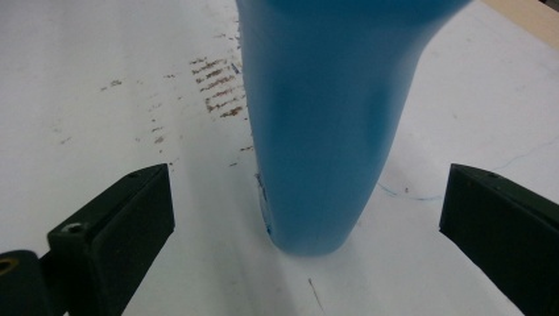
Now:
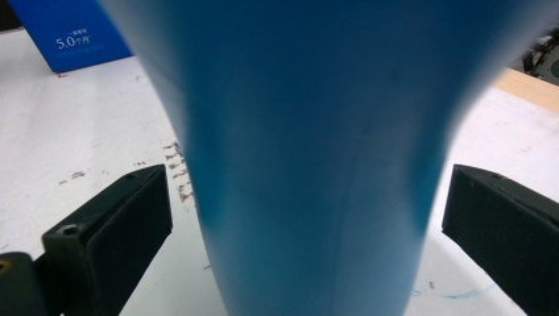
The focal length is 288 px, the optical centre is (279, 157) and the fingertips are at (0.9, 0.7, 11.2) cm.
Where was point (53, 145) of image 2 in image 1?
[87, 53]
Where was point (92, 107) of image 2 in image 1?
[118, 17]
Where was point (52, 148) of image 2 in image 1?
[87, 56]
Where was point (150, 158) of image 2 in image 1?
[178, 72]
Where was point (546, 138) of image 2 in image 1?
[542, 79]
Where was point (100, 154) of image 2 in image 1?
[133, 65]
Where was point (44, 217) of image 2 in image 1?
[94, 118]
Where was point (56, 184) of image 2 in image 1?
[98, 90]
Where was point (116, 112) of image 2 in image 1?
[141, 24]
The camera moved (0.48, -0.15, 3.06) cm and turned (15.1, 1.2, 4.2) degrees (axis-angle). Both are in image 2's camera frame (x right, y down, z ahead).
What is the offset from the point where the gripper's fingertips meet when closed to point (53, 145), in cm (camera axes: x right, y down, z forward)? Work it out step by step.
Match in image 1: (87, 53)
Lens distortion: small
With the camera's turn undone = (87, 53) rotated by (-15.1, -1.2, -4.2) degrees = (84, 146)
Parallax in x = 84 - 53 = 31 px
Pixels from centre = 84 - 279 = -195 px
Depth = (focal length × move right - pixels from centre × move ahead) / parallax = (288 × 0.48 - (-195) × 3.06) / 31 = (138.24 - (-596.7)) / 31 = 734.94 / 31 = 23.7 cm
Right of the camera ≈ -18.8 cm
Down from the camera ≈ -1.0 cm
Offset = (right, down, depth) - fingertips = (-18.8, -1.0, 23.7) - (0.9, 0.7, 11.2) = (-19.7, -1.7, 12.5) cm
Between the fingers? no
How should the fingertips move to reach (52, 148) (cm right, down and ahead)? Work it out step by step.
Match in image 1: (87, 56)
Lens distortion: small
With the camera's turn undone = (87, 56) rotated by (-15.1, -1.2, -4.2) degrees = (84, 149)
Parallax in x = 84 - 52 = 32 px
Pixels from centre = 84 - 279 = -195 px
Depth = (focal length × move right - pixels from centre × move ahead) / parallax = (288 × 0.48 - (-195) × 3.06) / 32 = (138.24 - (-596.7)) / 32 = 734.94 / 32 = 23.0 cm
Right of the camera ≈ -18.4 cm
Down from the camera ≈ -0.8 cm
Offset = (right, down, depth) - fingertips = (-18.4, -0.8, 23.0) - (0.9, 0.7, 11.2) = (-19.3, -1.5, 11.8) cm
Between the fingers? no
